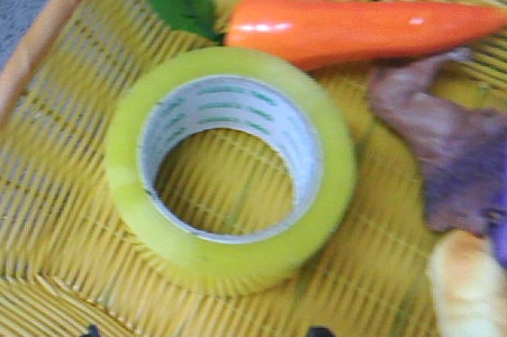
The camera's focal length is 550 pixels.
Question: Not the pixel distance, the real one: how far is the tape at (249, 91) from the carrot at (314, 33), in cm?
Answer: 5 centimetres

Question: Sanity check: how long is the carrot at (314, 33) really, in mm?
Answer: 123 millimetres

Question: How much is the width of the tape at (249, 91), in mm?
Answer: 110 millimetres

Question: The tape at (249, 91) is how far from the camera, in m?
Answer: 0.27 metres

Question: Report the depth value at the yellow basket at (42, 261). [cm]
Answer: 27 centimetres

